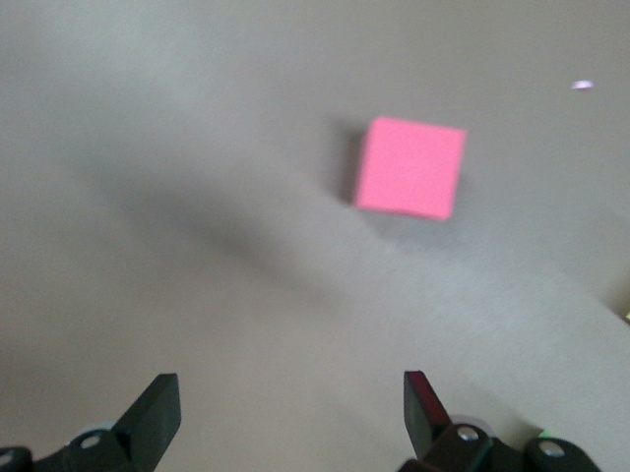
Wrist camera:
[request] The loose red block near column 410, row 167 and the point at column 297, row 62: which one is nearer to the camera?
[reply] loose red block near column 410, row 167
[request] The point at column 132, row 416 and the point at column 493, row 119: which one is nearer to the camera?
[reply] point at column 132, row 416
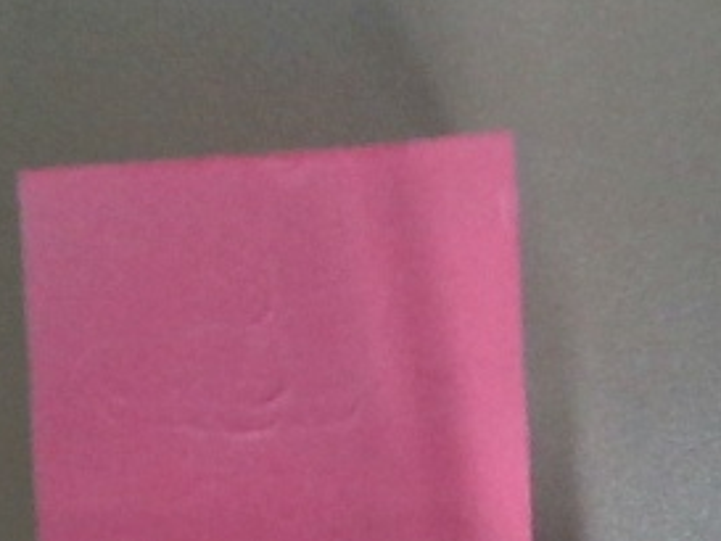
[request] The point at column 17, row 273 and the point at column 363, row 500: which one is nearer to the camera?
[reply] point at column 363, row 500
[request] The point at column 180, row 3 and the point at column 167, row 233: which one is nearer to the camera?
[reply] point at column 167, row 233
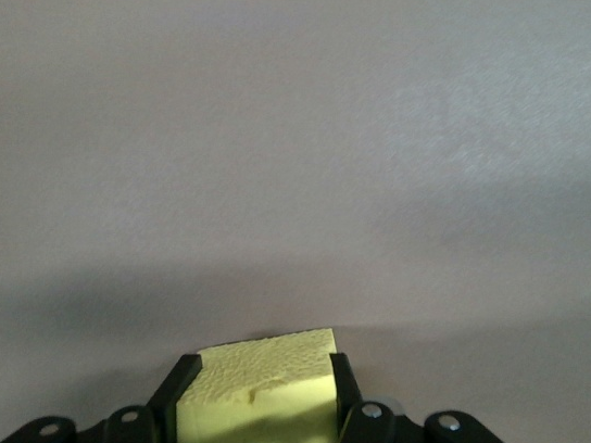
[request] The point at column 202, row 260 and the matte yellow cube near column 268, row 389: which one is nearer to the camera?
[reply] matte yellow cube near column 268, row 389
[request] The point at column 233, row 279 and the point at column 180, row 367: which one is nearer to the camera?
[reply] point at column 180, row 367
